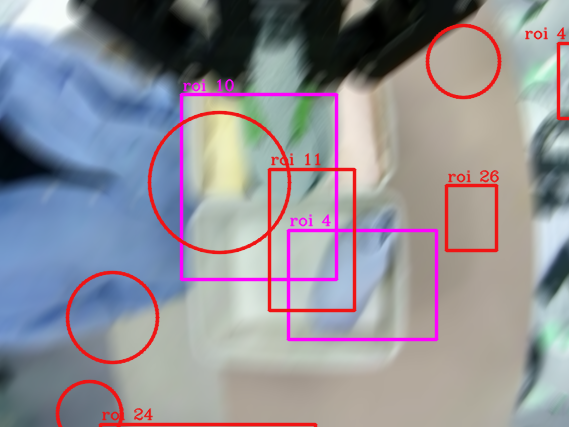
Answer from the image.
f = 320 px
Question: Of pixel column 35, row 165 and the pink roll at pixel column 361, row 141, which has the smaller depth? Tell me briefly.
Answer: Pixel column 35, row 165, by the look of it.

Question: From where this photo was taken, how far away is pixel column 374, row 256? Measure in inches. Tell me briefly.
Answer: About 13.6 inches from the camera.

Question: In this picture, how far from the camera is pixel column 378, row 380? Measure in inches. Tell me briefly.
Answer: Pixel column 378, row 380 sits about 19.5 inches away.

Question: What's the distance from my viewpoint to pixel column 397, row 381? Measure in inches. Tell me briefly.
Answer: The depth is 19.3 inches.

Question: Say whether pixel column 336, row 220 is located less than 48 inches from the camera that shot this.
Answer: yes

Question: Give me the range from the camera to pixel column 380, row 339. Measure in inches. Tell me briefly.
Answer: I'd say 17.4 inches.

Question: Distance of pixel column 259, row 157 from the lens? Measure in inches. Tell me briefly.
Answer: It's roughly 6.1 inches from the lens.

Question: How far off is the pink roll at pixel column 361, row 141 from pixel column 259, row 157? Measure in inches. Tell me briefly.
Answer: Around 12.3 inches, point to point.

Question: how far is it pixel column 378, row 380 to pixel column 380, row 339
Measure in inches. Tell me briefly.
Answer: Best guess: 4.8 inches.

